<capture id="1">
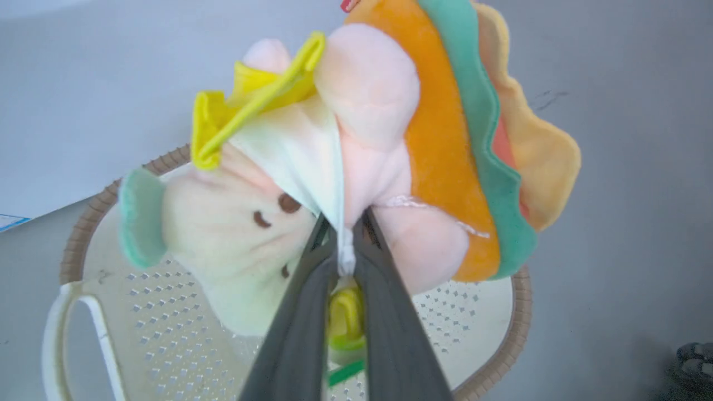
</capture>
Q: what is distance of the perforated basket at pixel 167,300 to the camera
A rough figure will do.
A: 24 centimetres
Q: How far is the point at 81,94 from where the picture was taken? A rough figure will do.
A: 19 centimetres
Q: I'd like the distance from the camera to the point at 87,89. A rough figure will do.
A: 19 centimetres
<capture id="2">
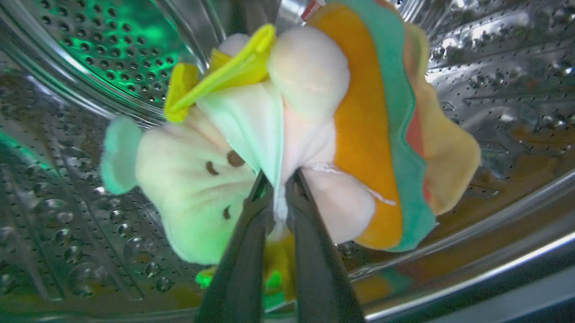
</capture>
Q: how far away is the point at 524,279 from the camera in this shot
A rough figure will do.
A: 9 centimetres
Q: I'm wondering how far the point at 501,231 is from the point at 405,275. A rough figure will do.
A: 6 centimetres
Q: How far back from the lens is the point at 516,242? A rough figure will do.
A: 10 centimetres
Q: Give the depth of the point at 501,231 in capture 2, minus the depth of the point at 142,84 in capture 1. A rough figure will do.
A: -9 centimetres
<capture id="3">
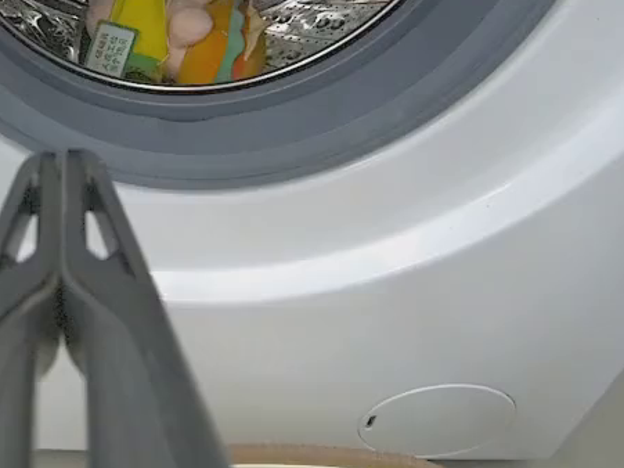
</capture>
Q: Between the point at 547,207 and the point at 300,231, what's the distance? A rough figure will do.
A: 13 centimetres
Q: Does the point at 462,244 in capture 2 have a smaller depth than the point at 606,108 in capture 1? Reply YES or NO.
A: YES
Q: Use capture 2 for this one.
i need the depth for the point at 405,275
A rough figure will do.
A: 12 centimetres
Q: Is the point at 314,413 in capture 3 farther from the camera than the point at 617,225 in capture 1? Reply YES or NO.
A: YES
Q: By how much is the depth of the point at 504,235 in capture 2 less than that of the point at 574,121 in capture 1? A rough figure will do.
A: 32 centimetres
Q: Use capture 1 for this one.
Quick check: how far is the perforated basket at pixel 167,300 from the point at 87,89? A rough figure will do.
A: 18 centimetres
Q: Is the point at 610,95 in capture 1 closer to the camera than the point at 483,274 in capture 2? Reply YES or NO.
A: NO
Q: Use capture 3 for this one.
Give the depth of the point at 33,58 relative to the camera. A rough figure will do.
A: 40 centimetres
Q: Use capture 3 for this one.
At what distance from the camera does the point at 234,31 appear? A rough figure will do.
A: 57 centimetres
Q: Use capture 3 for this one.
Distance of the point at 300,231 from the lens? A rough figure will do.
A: 44 centimetres
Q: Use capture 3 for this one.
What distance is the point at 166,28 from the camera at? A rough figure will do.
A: 54 centimetres
